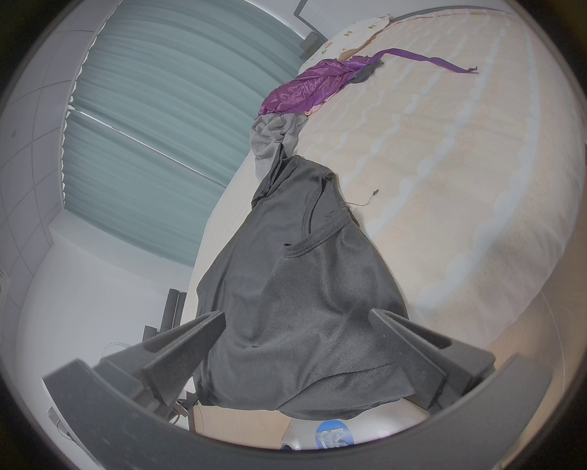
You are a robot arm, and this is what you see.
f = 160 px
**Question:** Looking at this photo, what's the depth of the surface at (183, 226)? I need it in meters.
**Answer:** 1.923 meters.

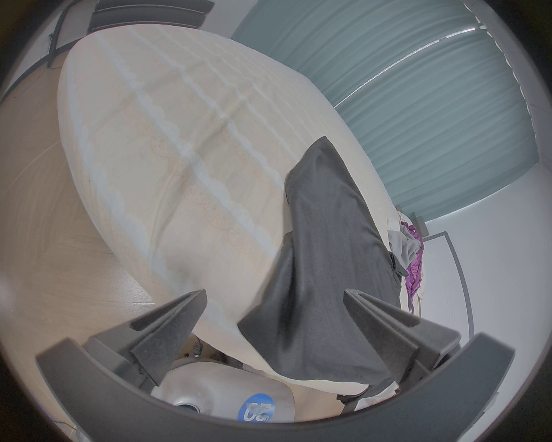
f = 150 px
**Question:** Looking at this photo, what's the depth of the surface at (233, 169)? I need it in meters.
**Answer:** 0.147 meters.

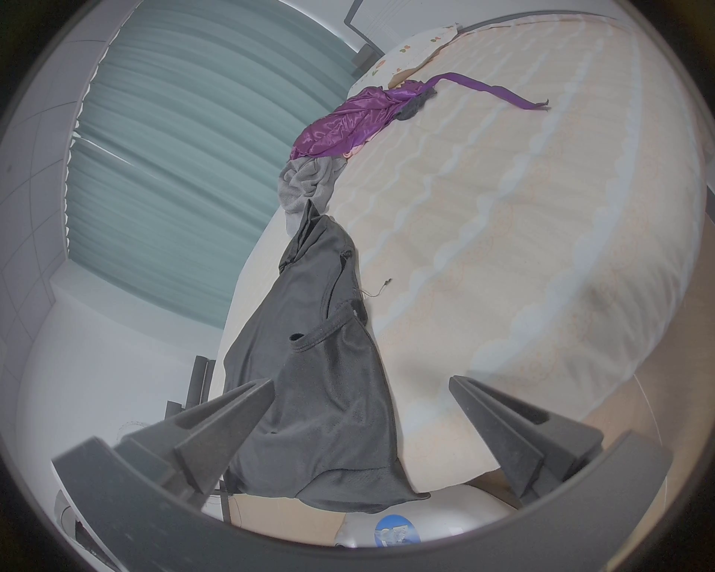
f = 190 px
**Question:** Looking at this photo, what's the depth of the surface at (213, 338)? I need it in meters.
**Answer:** 2.270 meters.

